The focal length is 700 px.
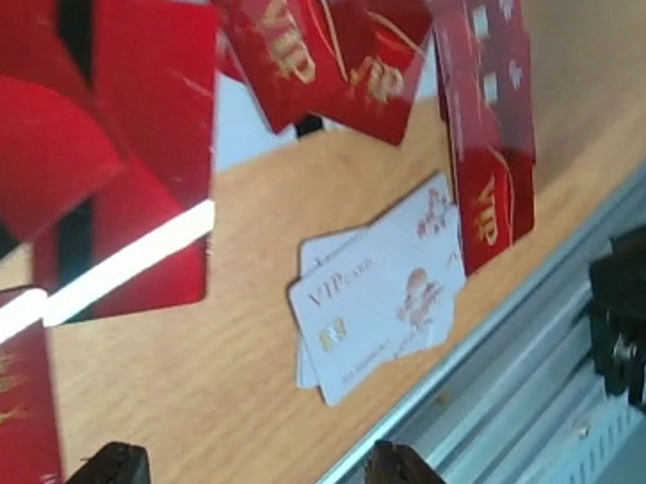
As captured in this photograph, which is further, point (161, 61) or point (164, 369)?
point (164, 369)

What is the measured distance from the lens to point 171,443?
0.21 meters

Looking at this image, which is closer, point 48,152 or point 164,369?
point 48,152

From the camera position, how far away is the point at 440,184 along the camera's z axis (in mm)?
279

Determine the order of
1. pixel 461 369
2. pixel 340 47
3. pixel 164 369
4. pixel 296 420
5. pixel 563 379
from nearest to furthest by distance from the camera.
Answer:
pixel 164 369, pixel 340 47, pixel 296 420, pixel 461 369, pixel 563 379

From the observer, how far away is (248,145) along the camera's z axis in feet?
0.69

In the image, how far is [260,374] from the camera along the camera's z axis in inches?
9.14

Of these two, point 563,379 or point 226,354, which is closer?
point 226,354

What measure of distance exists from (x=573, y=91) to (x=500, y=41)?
0.07 metres

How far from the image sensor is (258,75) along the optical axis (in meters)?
0.21

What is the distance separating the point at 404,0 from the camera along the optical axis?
0.24 m

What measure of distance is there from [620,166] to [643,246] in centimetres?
15.2

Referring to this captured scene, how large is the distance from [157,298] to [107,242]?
0.02 m

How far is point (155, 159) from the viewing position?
0.19 metres

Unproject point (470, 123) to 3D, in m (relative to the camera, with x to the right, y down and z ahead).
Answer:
(0.058, -0.047, 0.283)

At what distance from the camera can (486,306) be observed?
1.055ft

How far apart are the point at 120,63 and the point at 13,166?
3.8cm

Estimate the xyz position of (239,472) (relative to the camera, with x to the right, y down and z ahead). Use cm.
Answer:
(-2.9, 7.8, 23.4)

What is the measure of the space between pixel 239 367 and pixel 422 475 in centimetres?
14.8

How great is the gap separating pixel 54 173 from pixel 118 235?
0.083ft

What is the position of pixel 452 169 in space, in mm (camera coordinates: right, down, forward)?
(51, -29, 283)

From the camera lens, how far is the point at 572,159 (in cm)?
34.6

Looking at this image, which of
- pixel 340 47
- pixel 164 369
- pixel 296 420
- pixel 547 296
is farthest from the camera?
pixel 547 296
